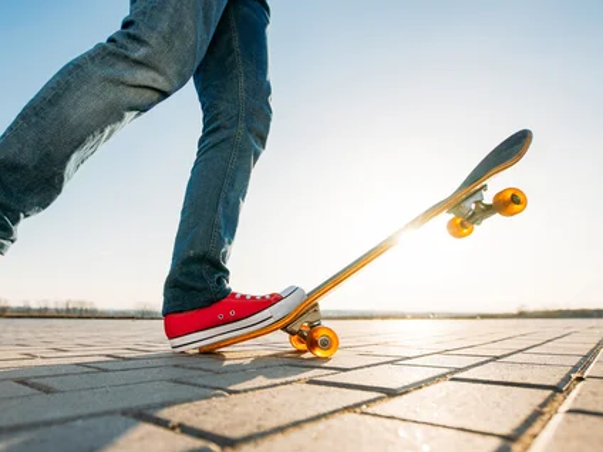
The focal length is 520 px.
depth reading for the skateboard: 39.9 inches
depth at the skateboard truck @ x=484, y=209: 38.7 inches
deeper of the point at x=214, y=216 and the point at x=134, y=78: The point at x=214, y=216
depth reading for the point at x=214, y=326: 35.6 inches
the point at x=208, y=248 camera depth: 34.9 inches
